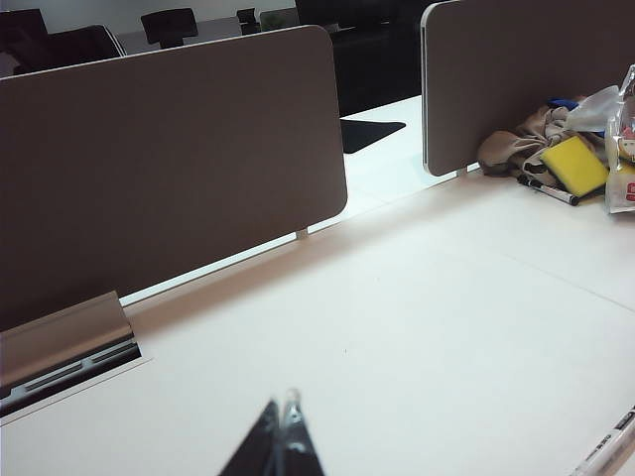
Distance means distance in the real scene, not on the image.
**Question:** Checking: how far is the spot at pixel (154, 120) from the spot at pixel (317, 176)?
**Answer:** 0.284 meters.

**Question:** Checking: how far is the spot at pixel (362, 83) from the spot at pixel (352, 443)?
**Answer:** 2.304 meters.

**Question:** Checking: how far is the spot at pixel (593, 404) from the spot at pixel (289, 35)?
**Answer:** 0.602 meters.

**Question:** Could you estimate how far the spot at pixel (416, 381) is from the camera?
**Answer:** 0.490 meters.

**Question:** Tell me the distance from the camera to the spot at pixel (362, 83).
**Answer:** 2.475 meters.

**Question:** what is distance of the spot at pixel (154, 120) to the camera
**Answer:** 0.609 meters.

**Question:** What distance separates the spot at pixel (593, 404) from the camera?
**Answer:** 0.436 meters.

